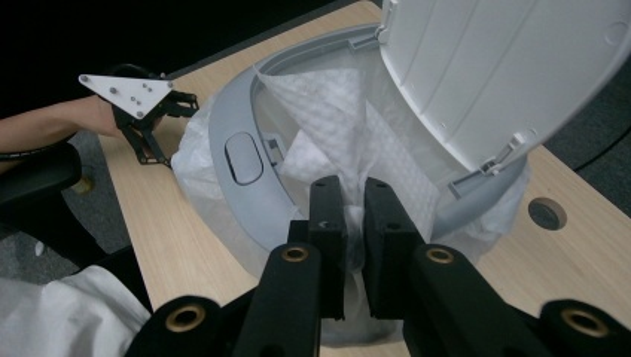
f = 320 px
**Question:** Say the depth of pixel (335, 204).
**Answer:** It's roughly 8.5 cm from the lens.

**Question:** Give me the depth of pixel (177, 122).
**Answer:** About 56.2 cm from the camera.

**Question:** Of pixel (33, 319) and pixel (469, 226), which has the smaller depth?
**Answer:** It looks like pixel (469, 226) is nearer.

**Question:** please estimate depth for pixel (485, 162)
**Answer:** 20.1 cm.

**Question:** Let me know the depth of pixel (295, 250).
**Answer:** Pixel (295, 250) sits about 7.1 cm away.

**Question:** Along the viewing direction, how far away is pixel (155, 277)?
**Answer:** I'd say 43.1 cm.

